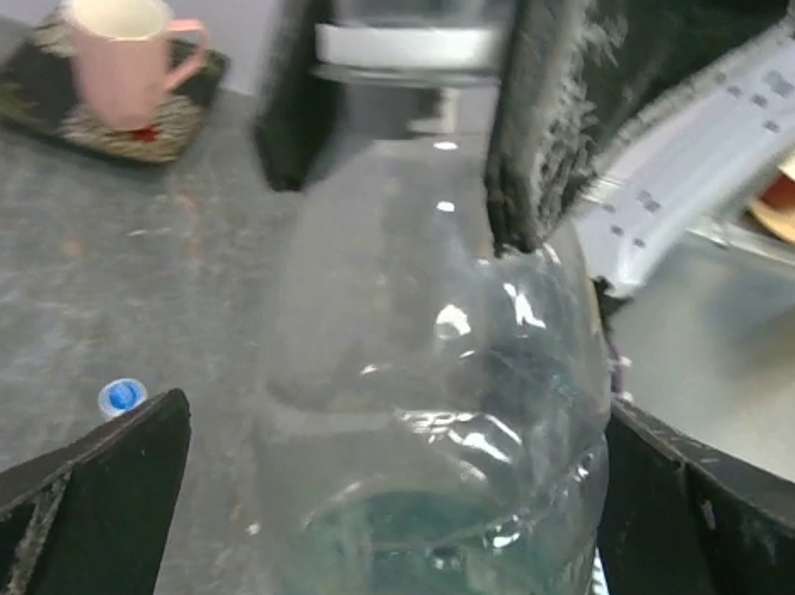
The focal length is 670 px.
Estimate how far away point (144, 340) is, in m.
0.542
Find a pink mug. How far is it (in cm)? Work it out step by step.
Pixel: (118, 23)
Edge pixels: (80, 94), (161, 2)
Apparent size = √((161 − 80)² + (94 − 2)²) = 123 px
Physical size ≈ 11.4 cm
Distance = focal length × physical size ÷ apparent size = 670 × 11.4 ÷ 123 = 62.1 cm
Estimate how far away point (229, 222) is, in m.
0.634
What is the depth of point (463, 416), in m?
0.091
